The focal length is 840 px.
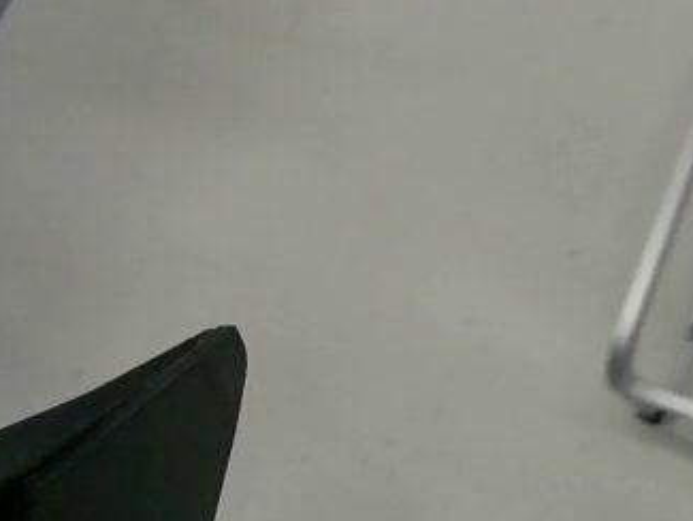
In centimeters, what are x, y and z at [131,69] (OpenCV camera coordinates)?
(-15.2, -13.7, 62.9)

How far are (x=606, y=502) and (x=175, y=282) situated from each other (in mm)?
295

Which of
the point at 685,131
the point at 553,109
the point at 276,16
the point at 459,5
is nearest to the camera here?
the point at 685,131

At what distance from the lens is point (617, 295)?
1.284 ft

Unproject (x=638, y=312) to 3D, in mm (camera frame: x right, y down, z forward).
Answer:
(104, 19, 288)

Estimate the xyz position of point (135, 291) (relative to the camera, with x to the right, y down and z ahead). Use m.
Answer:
(-0.130, 0.019, 0.555)

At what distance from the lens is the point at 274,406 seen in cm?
47.3

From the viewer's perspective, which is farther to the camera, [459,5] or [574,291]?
[459,5]

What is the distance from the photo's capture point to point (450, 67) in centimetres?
48.4

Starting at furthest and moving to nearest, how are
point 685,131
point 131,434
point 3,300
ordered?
point 3,300 → point 685,131 → point 131,434

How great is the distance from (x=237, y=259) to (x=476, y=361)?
172 mm

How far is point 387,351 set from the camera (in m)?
0.448

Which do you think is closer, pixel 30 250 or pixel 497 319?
pixel 497 319

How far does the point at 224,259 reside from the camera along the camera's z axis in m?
0.525

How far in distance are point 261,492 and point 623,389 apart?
0.760 ft

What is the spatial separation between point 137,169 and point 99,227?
4.6cm

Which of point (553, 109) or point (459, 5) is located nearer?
point (553, 109)

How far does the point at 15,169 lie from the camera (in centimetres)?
65.7

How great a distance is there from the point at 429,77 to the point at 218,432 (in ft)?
1.250

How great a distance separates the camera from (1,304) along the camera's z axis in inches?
24.23

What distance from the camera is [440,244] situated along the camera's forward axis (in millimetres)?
451

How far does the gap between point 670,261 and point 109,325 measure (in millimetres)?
349

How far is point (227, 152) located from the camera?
553 mm
